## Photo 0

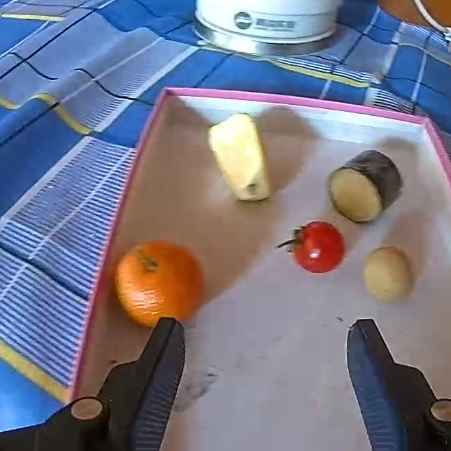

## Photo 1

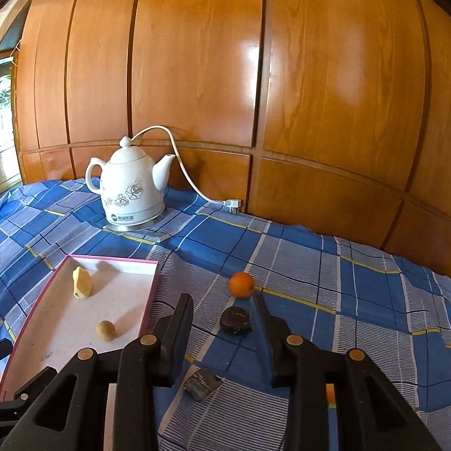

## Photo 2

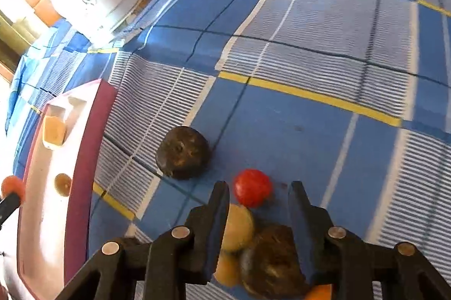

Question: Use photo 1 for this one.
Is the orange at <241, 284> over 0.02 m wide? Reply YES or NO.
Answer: YES.

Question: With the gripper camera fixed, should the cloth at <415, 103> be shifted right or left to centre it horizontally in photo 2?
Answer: left

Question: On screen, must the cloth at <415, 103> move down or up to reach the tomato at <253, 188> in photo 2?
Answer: down

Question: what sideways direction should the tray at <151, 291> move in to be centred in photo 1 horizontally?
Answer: right

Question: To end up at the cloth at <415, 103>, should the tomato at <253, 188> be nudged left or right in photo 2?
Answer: right

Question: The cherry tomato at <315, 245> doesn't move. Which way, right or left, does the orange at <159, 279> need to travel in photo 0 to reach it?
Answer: right

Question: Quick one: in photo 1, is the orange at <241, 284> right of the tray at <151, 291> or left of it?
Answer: right

